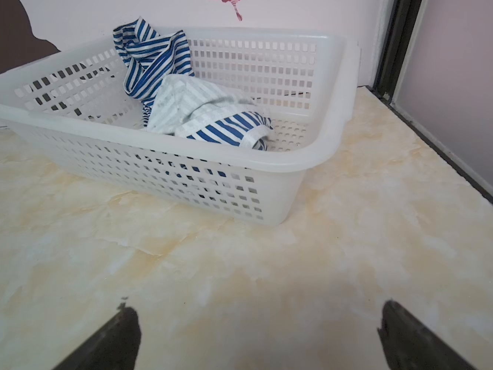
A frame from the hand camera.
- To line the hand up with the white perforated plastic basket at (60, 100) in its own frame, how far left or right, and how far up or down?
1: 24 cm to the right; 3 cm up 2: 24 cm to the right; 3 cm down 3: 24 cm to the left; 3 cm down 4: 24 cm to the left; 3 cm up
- 4
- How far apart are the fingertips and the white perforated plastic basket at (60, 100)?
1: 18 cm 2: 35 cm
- 2
